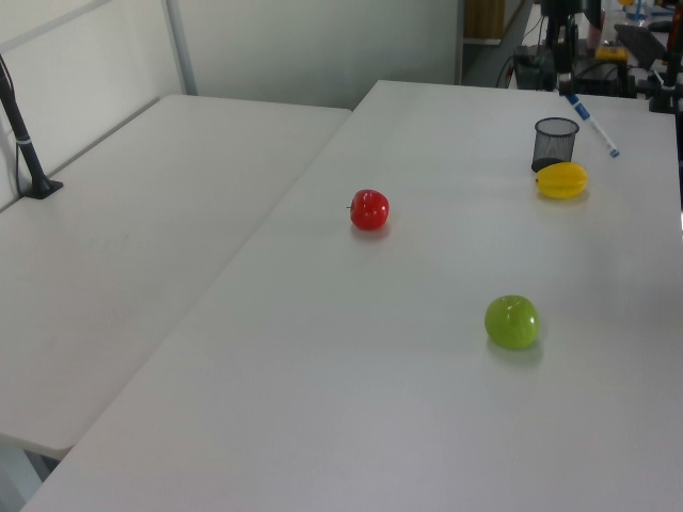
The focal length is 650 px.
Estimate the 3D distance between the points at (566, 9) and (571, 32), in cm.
4.2
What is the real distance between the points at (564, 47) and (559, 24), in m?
0.041
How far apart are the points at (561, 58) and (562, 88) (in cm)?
6.1
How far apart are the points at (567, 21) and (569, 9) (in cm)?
1.9
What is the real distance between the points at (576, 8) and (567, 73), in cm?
10.0
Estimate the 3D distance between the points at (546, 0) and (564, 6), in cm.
2.9
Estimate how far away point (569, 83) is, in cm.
106.3
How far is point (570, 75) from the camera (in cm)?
105.7
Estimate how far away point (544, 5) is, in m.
1.017
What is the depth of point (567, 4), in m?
0.996
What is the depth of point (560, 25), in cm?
101.2
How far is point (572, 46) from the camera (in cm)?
103.2
